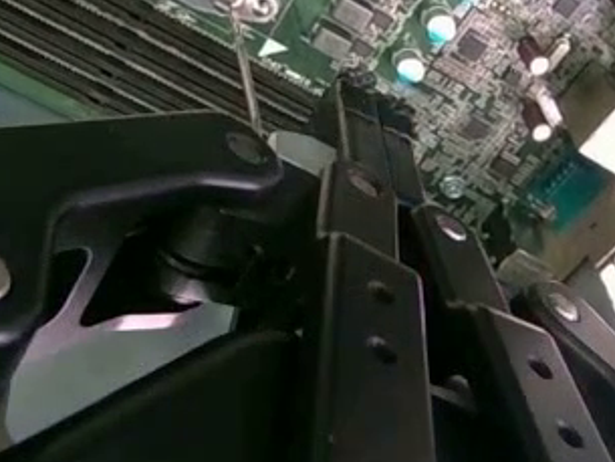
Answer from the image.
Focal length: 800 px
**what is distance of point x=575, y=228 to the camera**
roughly 24.6 centimeters

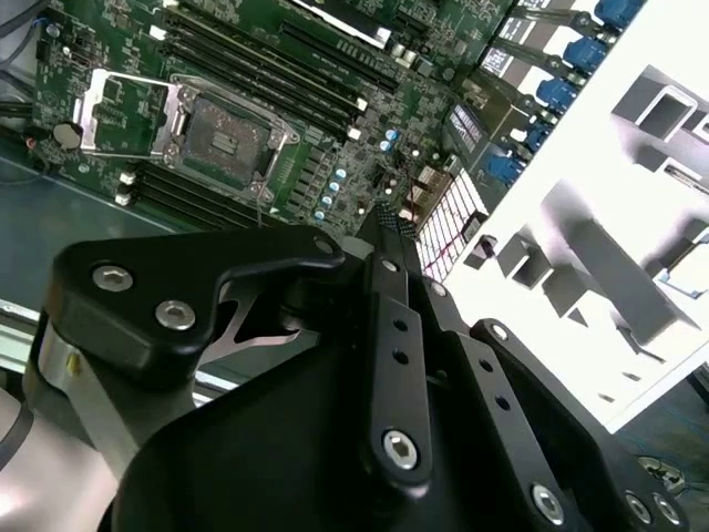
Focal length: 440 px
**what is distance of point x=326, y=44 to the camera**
roughly 30.5 centimeters

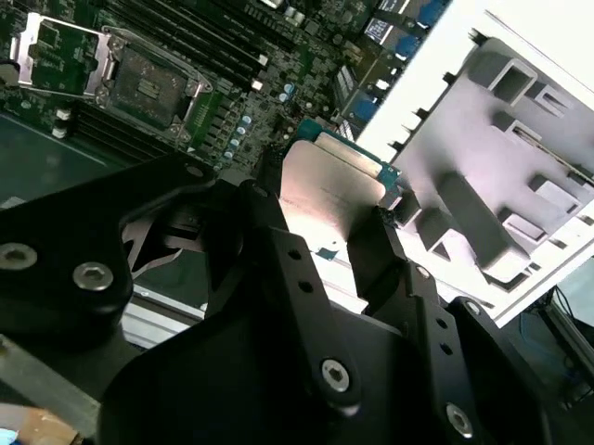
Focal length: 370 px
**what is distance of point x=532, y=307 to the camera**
roughly 116.2 centimeters

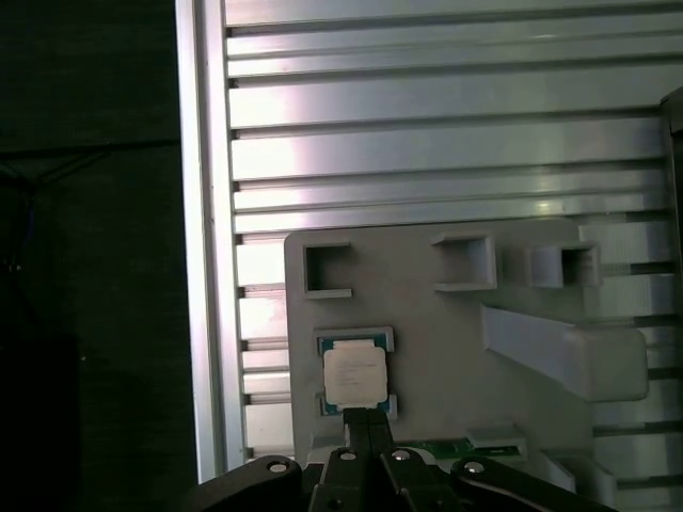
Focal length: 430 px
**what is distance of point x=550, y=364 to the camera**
roughly 21.1 centimeters

